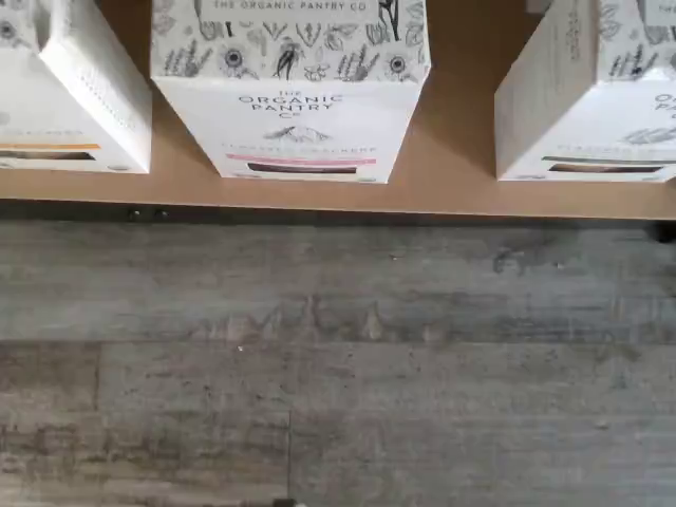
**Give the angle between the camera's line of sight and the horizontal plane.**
About 83°

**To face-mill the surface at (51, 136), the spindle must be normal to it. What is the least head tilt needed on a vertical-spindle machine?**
About 87°

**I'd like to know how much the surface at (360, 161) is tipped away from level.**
About 89°

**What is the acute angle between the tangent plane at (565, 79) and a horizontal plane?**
About 89°

